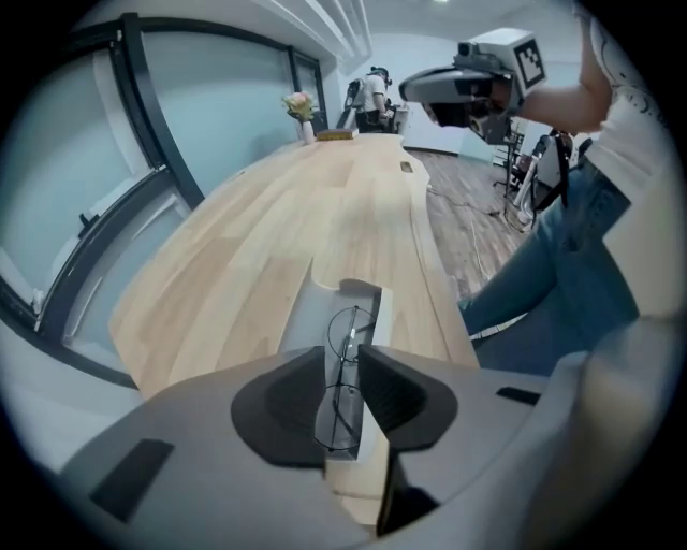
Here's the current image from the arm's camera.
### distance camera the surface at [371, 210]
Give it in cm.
29.0 centimeters from the camera.

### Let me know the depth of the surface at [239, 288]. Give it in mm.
I'd say 205 millimeters.

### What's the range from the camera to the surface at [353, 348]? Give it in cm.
Roughly 15.4 centimeters.

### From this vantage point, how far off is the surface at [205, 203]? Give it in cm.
The surface at [205, 203] sits about 44.1 centimeters away.

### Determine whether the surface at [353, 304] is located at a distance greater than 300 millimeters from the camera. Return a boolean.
false

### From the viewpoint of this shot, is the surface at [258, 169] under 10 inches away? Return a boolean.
false

